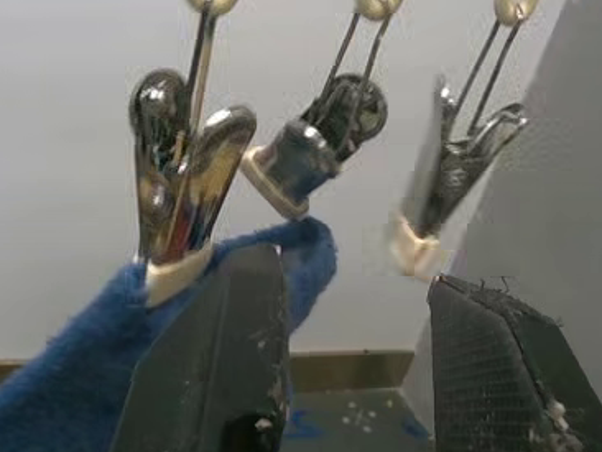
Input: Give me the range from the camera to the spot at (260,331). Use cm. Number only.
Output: 7.5
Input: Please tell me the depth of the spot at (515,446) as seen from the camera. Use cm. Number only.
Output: 7.0
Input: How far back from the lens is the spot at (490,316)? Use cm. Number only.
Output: 8.3
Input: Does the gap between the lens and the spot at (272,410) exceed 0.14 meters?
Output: No.
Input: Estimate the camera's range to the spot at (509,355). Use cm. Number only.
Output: 7.6
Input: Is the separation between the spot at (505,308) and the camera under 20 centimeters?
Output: Yes.
